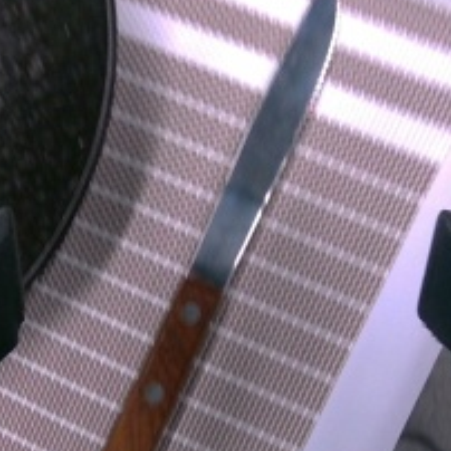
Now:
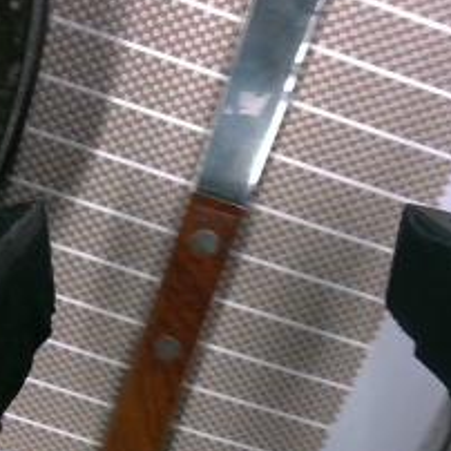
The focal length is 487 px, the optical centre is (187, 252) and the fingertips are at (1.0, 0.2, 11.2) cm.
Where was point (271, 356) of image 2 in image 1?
[240, 417]
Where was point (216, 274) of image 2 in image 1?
[197, 340]
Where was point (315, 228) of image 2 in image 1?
[280, 318]
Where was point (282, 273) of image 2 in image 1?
[251, 350]
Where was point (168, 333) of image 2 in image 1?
[156, 381]
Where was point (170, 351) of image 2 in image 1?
[156, 396]
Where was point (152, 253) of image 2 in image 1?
[151, 322]
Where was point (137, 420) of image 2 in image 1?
out of view
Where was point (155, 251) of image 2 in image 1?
[153, 320]
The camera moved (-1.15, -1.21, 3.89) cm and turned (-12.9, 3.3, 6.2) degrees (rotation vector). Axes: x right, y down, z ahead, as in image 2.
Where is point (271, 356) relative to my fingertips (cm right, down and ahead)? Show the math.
Match in image 1: (240, 417)
Lens distortion: small
With the camera's turn undone = (240, 417) rotated by (12.9, -3.3, -6.2) degrees = (221, 296)
Shift in y = 296 - 356 = -60 px
Pixels from centre = 296 - 252 = 44 px
Depth = (focal length · move down - pixels from centre · move ahead) / shift = (487 · (-1.21) - 44 · 3.89) / (-60) = (-589.27 - 171.16) / (-60) = -760.43 / (-60) = 12.7 cm
Right of the camera = (x - centre x) · depth / focal length = (271 - 187) · 12.7 / 487 = 2.2 cm
Down from the camera = (y - centre y) · depth / focal length = (356 - 252) · 12.7 / 487 = 2.7 cm
From the fingertips = (right, down, depth) - fingertips = (2.2, 2.7, 12.7) - (1.0, 0.2, 11.2) = (1.2, 2.5, 1.5) cm
Between the fingers? no
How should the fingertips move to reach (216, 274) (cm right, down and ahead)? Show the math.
Match in image 1: (197, 340)
Lens distortion: small
With the camera's turn undone = (197, 340) rotated by (12.9, -3.3, -6.2) degrees = (172, 230)
Shift in x = 172 - 216 = -44 px
Pixels from centre = 172 - 187 = -15 px
Depth = (focal length · move right - pixels from centre · move ahead) / shift = (487 · (-1.15) - (-15) · 3.89) / (-44) = (-560.05 - (-58.35)) / (-44) = -501.7 / (-44) = 11.4 cm
Right of the camera = (x - centre x) · depth / focal length = (216 - 187) · 11.4 / 487 = 0.7 cm
Down from the camera = (y - centre y) · depth / focal length = (274 - 252) · 11.4 / 487 = 0.5 cm
From the fingertips = (right, down, depth) - fingertips = (0.7, 0.5, 11.4) - (1.0, 0.2, 11.2) = (-0.3, 0.3, 0.2) cm
Between the fingers? yes
